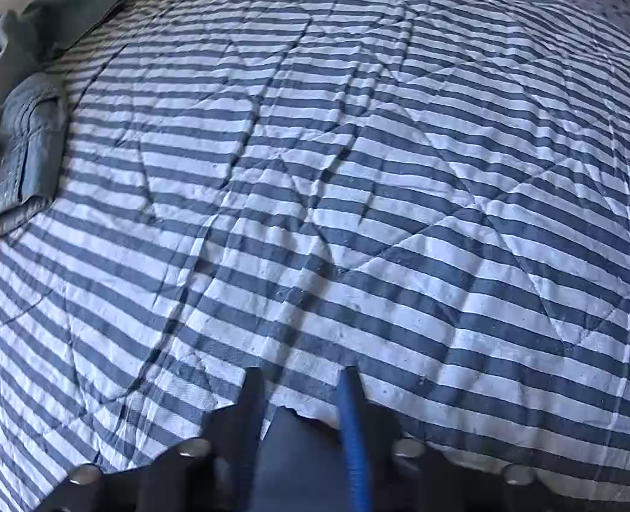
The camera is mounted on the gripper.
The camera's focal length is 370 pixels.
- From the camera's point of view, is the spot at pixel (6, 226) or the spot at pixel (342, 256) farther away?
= spot at pixel (6, 226)
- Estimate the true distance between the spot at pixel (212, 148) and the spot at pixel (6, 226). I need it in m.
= 0.265
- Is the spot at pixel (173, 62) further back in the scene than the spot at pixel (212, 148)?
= yes
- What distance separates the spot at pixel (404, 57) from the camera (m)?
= 0.309
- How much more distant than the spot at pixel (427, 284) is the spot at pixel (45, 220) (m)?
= 0.079
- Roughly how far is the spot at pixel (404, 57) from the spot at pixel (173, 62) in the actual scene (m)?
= 0.259
